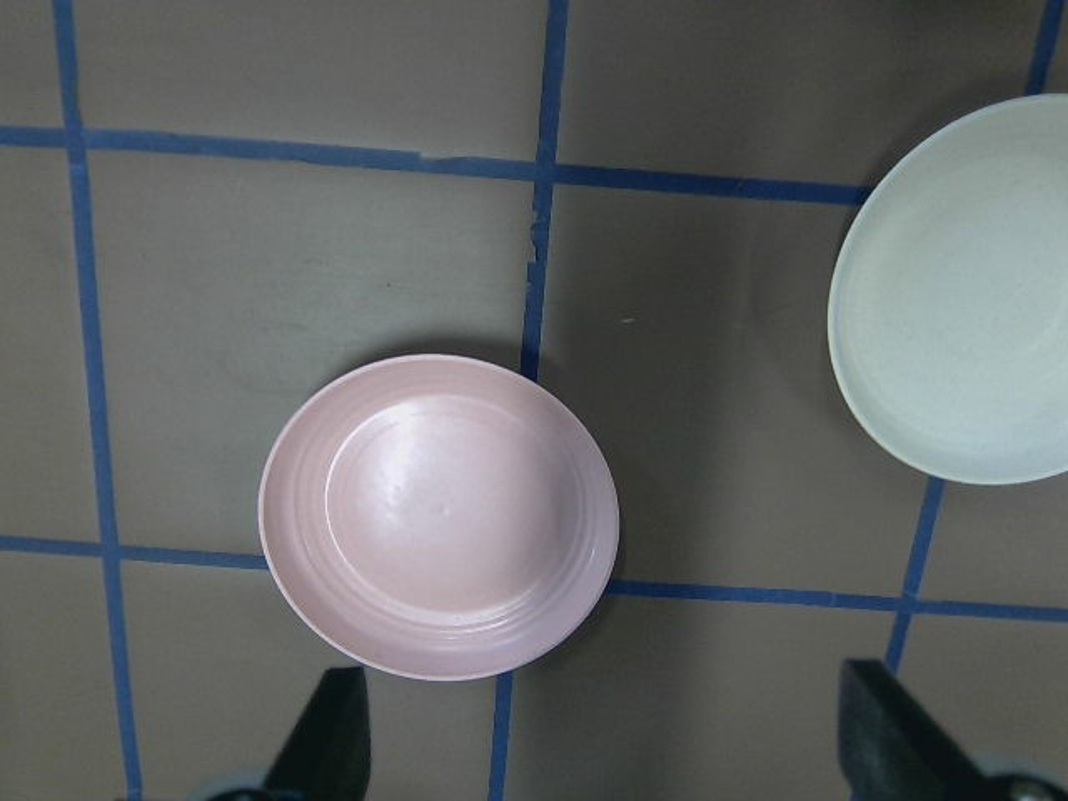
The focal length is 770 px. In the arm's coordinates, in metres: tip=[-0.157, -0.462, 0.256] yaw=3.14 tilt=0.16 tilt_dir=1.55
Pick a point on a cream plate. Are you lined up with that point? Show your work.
Cream plate: pixel (960, 292)
Spot straight below the gripper: (564, 367)
Offset right in the picture ≈ 0.211 m
Offset up in the picture ≈ 0.038 m
Picture right, in the arm's axes = (cos(yaw), sin(yaw)) = (cos(3.14), sin(3.14)) = (-1.000, 0.002)
Picture up, in the arm's axes = (-sin(yaw), cos(yaw)) = (-0.002, -1.000)
Move = offset right × picture right + offset up × picture up = 0.211 × (-1.000, 0.002) + 0.038 × (-0.002, -1.000) = (-0.211, -0.038) m
Goal = tip + move = (-0.157, -0.462) + (-0.211, -0.038) = (-0.368, -0.500) m
Distance to move = √((-0.211)² + (-0.038)²) = 0.214 m
Lined up (within 0.02 m)? 0.214 ≥ 0.02, so no
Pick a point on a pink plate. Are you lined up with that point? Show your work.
Pink plate: pixel (438, 519)
Spot straight below the gripper: (564, 367)
Offset right in the picture ≈ -0.076 m
Offset up in the picture ≈ -0.090 m
Picture right, in the arm's axes = (cos(yaw), sin(yaw)) = (cos(3.14), sin(3.14)) = (-1.000, 0.002)
Picture up, in the arm's axes = (-sin(yaw), cos(yaw)) = (-0.002, -1.000)
Move = offset right × picture right + offset up × picture up = -0.076 × (-1.000, 0.002) + (-0.090) × (-0.002, -1.000) = (0.076, 0.090) m
Goal = tip + move = (-0.157, -0.462) + (0.076, 0.090) = (-0.081, -0.372) m
Distance to move = √(0.076² + 0.090²) = 0.118 m
Lined up (within 0.02 m)? 0.118 ≥ 0.02, so no
